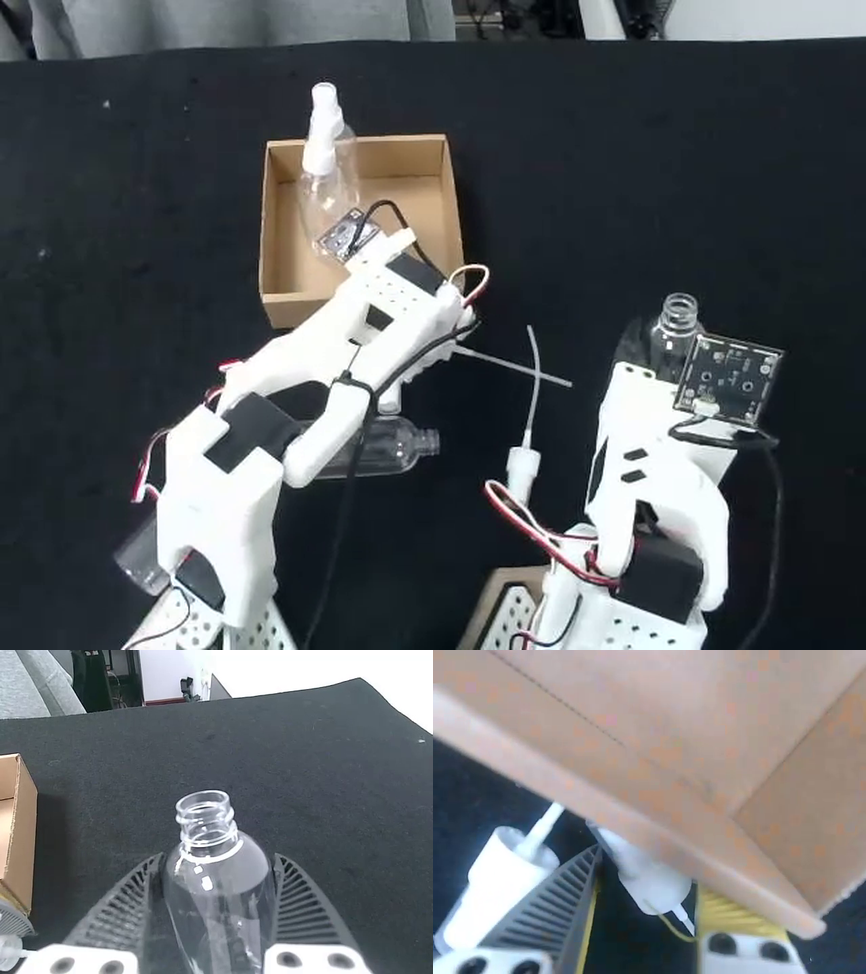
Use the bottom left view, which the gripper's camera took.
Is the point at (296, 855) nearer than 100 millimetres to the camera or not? no
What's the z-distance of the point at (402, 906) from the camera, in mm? Around 249 millimetres.
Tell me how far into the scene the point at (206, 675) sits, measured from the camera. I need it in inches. Close to 55.6 inches.
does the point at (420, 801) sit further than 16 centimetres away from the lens yes
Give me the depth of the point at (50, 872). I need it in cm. Roughly 26.5 centimetres from the viewpoint.
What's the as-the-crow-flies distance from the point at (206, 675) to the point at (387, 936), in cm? Roughly 138.5 centimetres in a straight line.
